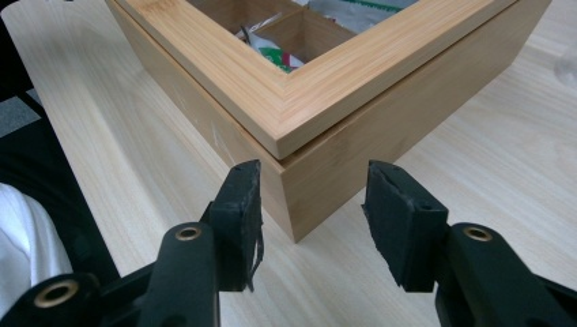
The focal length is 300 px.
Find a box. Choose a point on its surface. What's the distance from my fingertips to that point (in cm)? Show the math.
Where the fingertips would meet: at (311, 180), depth ≈ 11.2 cm
Box: at (338, 113), depth ≈ 10.8 cm
Forward = object depth − fingertip depth = 10.8 − 11.2 = -0.4 cm
Right of the fingertips ≈ 0.9 cm
Down from the fingertips ≈ -2.4 cm
Total distance = √(forward² + right² + down²) = √((-0.4)² + 0.9² + (-2.4)²) = 2.6 cm
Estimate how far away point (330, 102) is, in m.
0.102
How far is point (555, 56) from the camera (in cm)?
23.9
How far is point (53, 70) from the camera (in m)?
0.296
